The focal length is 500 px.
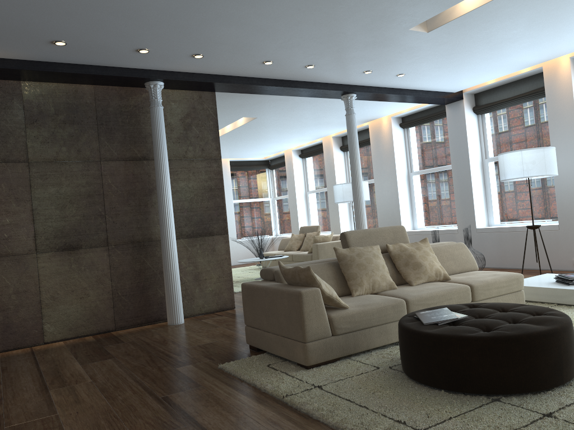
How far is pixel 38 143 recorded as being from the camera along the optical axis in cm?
551

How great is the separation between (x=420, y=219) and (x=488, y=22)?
5.22 m

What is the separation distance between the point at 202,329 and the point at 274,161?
9.81m

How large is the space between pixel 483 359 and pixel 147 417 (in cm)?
197

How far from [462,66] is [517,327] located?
16.4ft

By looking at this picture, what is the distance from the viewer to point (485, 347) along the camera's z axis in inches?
108

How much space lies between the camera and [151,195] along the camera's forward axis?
6.11 metres

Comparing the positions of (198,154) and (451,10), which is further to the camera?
(198,154)

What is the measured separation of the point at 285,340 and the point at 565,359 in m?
1.86

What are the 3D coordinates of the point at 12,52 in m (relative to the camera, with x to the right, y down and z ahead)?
(-2.70, -1.60, 4.87)

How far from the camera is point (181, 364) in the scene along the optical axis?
410 cm

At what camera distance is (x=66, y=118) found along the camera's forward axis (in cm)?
567

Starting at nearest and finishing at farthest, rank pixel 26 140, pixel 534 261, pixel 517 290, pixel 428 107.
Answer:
pixel 517 290, pixel 26 140, pixel 534 261, pixel 428 107

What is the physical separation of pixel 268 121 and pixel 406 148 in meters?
2.95

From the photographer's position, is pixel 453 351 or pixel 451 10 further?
pixel 451 10

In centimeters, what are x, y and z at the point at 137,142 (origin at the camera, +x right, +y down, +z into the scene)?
(-182, -89, 607)

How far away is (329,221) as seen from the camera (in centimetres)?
1271

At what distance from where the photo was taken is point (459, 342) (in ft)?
9.17

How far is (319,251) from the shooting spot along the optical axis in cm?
1006

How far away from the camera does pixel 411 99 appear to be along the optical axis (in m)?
8.17

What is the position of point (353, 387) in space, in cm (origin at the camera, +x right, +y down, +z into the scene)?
(42, 108, 310)

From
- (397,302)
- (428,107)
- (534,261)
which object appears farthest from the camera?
(428,107)

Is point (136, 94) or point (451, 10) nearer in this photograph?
point (451, 10)
